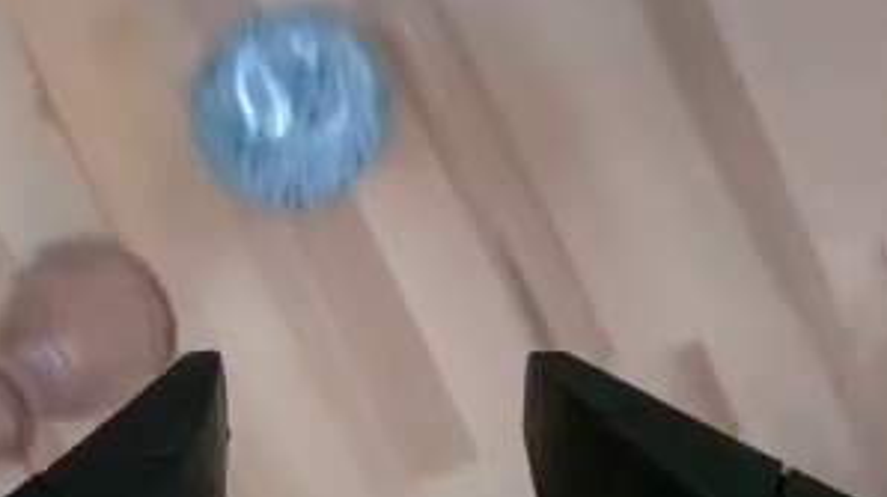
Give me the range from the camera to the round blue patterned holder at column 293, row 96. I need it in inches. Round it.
12in from the camera.
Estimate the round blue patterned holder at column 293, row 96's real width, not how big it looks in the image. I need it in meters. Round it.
About 0.06m, judging by the image.
